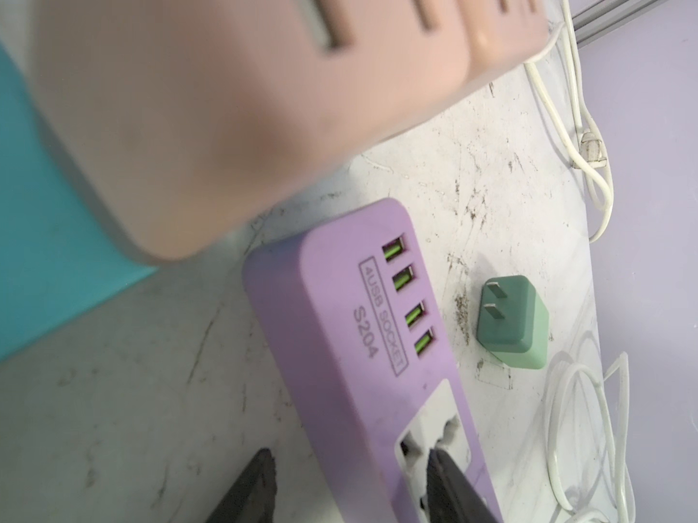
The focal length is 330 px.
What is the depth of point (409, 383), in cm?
10.2
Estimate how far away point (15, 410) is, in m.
0.065
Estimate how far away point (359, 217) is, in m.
0.093
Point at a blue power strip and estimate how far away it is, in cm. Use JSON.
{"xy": [11, 259], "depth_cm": 4.4}
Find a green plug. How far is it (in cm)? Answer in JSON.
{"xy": [512, 333], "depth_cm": 18.2}
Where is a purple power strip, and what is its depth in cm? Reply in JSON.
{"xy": [368, 384], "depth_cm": 8.9}
